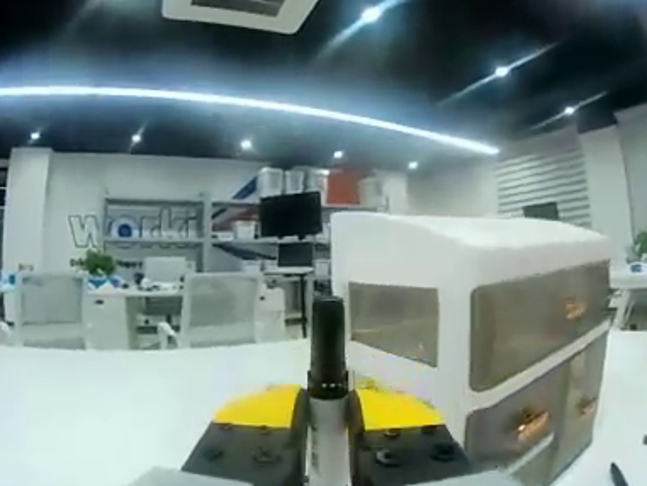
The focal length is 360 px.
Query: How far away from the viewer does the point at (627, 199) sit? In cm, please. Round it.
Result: 339cm.
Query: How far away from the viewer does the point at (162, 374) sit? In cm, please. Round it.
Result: 61cm.
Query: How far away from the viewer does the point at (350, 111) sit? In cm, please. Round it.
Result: 401cm.
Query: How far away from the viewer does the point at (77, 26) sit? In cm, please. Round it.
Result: 199cm.
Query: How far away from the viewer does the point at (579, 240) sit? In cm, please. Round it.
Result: 23cm.
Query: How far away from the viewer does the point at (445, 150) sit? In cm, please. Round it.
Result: 544cm.
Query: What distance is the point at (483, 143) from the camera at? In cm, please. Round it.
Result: 487cm.
